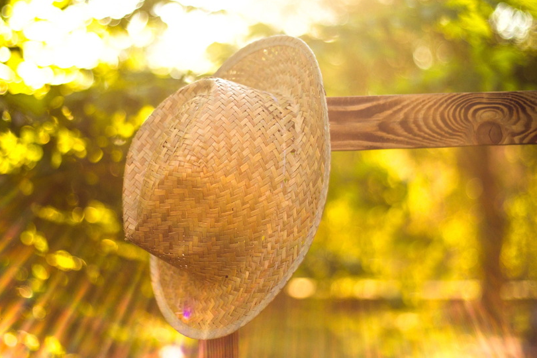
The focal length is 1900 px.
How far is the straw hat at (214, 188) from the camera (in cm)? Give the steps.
Endpoints: (235, 53), (233, 332)
Actual size ≈ 35.2 cm
Size in the image = √((235 − 233)² + (332 − 53)²) = 279 px
Depth = focal length × actual size / size in the image = 1900 × 35.2 / 279 = 239.7 cm
